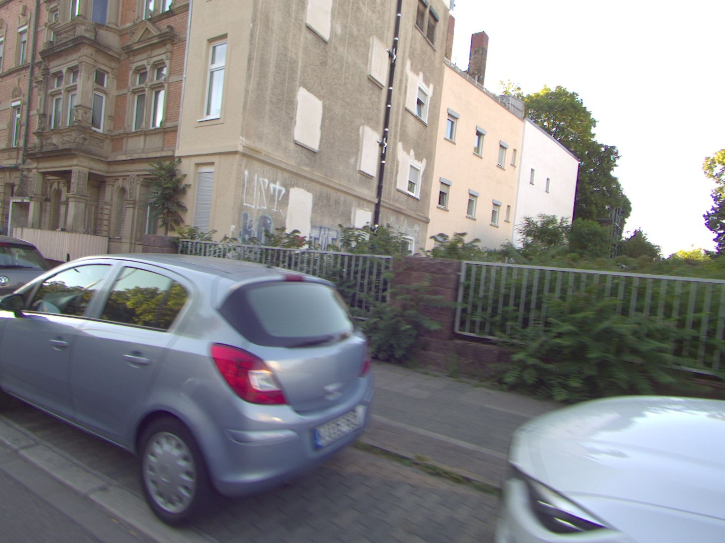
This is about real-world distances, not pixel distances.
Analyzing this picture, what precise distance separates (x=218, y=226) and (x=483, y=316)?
29.1 feet

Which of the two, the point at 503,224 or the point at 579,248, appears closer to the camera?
the point at 579,248

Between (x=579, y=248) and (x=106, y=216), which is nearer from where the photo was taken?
(x=106, y=216)

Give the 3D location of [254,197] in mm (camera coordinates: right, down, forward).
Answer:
(-3237, -2134, 13278)

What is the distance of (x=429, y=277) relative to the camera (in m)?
6.83

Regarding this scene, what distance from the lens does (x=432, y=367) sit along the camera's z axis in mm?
6791

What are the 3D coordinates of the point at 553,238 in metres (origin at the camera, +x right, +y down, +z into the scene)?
(10.67, -1.77, 25.60)

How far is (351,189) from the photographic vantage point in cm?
1768

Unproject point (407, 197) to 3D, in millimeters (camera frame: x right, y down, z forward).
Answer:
(2129, -3432, 21800)

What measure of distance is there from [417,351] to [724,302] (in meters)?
3.78

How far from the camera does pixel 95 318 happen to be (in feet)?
9.83

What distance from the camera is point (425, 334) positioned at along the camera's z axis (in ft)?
22.5

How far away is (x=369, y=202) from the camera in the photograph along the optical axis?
738 inches

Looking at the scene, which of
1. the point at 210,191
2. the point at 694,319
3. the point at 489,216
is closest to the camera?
the point at 694,319

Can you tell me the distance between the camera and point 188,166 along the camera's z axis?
1374 centimetres

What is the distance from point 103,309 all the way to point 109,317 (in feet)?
0.24

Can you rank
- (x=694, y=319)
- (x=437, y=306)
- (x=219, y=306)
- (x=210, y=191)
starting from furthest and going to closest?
1. (x=210, y=191)
2. (x=437, y=306)
3. (x=694, y=319)
4. (x=219, y=306)

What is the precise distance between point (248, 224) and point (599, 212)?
38548 millimetres

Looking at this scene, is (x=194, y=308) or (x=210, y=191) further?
(x=210, y=191)

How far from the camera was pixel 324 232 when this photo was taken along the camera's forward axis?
16.4 meters

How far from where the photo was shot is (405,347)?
6673mm

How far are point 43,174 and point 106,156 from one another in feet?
10.2

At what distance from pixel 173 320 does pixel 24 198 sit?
74.3 ft
